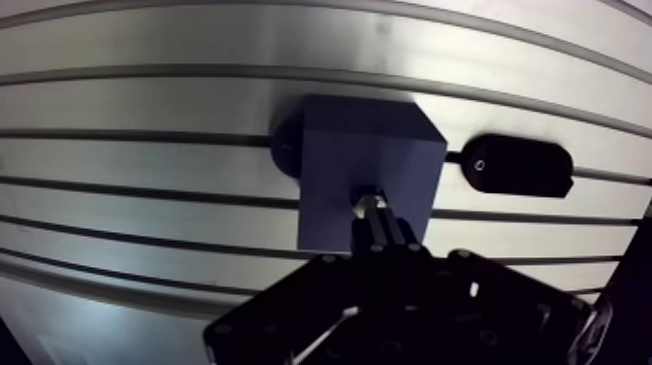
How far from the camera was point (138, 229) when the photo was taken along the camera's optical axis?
297mm

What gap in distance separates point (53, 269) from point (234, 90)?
0.294m

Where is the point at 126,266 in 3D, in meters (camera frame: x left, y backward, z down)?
(0.178, -0.320, 0.077)

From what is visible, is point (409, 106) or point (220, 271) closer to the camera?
point (409, 106)

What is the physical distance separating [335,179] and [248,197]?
0.112 meters

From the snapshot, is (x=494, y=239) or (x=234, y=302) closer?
(x=494, y=239)

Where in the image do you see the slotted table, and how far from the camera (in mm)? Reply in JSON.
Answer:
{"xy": [146, 106], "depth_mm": 244}

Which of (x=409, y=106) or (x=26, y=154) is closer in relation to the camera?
(x=409, y=106)

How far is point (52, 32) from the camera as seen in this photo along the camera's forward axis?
0.696ft

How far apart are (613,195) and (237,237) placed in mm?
357

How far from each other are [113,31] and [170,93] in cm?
6.4

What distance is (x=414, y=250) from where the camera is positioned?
0.134 meters

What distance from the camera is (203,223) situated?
29.3 cm

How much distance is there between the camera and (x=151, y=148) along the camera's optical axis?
260mm

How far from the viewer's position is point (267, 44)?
0.735 ft

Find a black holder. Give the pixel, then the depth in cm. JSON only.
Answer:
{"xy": [514, 167], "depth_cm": 24.8}

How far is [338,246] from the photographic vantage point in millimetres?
213

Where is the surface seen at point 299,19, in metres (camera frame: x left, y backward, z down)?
(0.008, -0.216, -0.104)

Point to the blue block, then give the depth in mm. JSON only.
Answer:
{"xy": [335, 175], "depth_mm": 192}

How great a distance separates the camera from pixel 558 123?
24.3 centimetres
